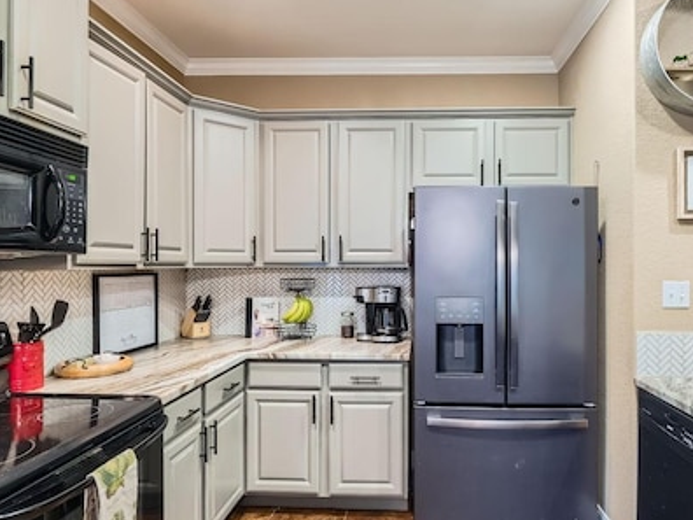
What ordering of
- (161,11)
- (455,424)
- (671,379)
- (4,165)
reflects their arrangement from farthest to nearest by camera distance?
(161,11) > (455,424) > (671,379) > (4,165)

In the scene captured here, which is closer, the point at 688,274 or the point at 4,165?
the point at 4,165

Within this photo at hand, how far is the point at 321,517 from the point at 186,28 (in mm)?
2844

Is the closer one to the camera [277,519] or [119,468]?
[119,468]

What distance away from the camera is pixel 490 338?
2.31m

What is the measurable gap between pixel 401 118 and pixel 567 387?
71.9 inches

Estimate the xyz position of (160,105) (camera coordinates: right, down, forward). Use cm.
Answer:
(-91, -78, 264)

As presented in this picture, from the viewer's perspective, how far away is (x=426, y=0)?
2.46 metres

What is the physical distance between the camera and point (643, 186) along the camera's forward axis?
1945 mm

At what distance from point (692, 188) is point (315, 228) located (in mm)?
2039

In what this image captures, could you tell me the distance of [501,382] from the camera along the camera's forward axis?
2.30m

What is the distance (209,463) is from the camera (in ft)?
7.67

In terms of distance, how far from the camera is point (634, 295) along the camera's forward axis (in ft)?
6.47

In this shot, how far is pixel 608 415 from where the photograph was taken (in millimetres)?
2192

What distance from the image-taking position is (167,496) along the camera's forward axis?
6.56 ft

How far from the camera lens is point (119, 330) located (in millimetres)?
2747

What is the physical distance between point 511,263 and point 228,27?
6.80 ft

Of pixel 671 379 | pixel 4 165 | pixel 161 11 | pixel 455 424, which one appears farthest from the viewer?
pixel 161 11

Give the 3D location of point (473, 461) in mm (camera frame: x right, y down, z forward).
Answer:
(629, 984, 2336)

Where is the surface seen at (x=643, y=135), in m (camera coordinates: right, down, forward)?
(1.26, -0.53, 1.94)

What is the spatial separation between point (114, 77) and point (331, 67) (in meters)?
1.46

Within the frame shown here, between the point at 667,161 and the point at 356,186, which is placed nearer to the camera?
the point at 667,161

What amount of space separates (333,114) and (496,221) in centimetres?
132
